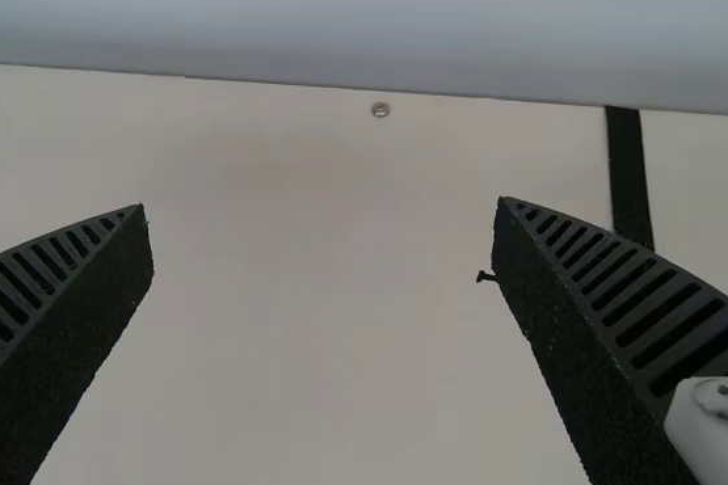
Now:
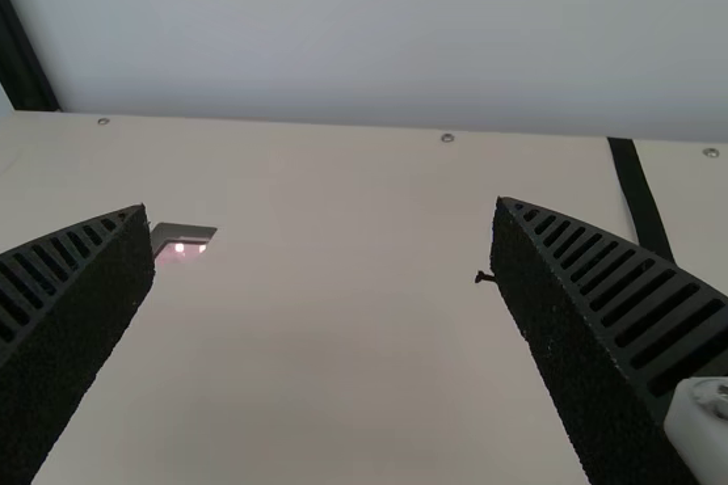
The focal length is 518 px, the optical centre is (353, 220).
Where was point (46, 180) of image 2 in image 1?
out of view
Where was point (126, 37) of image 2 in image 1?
out of view
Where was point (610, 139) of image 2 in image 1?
[608, 108]
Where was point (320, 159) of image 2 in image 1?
[204, 161]
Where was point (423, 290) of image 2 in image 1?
[334, 426]
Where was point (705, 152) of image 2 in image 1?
out of view
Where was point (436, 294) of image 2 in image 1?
[351, 434]
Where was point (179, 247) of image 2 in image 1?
hidden
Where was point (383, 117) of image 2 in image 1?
[296, 59]
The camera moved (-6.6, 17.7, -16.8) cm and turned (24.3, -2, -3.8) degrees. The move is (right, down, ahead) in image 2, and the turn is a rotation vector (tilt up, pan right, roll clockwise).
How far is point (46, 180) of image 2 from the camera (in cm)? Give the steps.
Match in image 1: out of view, so can't triangulate
Depth ≈ 54.9 cm
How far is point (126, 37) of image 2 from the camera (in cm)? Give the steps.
Match in image 1: out of view, so can't triangulate
Depth ≈ 63.8 cm
